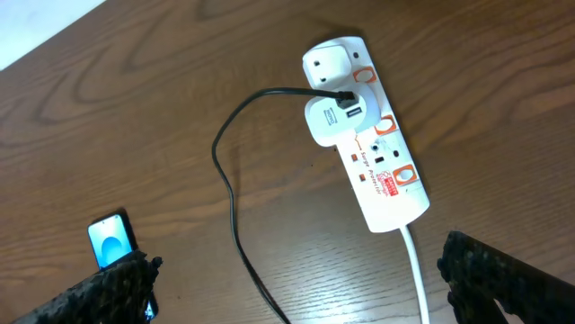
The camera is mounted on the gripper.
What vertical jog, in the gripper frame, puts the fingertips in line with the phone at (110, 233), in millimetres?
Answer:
201 mm down
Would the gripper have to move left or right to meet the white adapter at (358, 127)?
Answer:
right
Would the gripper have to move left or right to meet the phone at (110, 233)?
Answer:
left
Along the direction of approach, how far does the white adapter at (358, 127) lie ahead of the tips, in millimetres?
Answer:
188 mm
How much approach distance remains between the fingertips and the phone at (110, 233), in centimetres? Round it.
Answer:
27 cm
